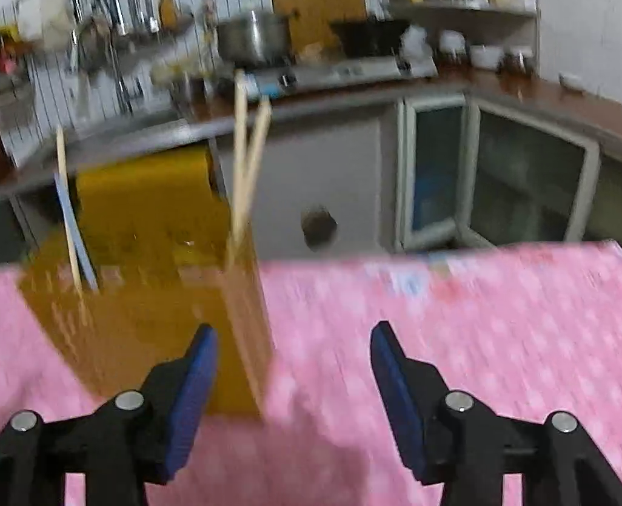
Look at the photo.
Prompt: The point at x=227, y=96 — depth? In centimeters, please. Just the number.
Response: 113.8

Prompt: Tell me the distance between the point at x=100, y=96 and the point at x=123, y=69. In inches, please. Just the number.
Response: 5.7

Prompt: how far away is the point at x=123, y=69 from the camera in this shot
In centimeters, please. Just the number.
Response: 114.0

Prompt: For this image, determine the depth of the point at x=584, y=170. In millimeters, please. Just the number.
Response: 835

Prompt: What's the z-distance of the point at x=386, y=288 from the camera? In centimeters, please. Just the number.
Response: 35.4

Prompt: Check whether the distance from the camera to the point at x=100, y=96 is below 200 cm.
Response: yes

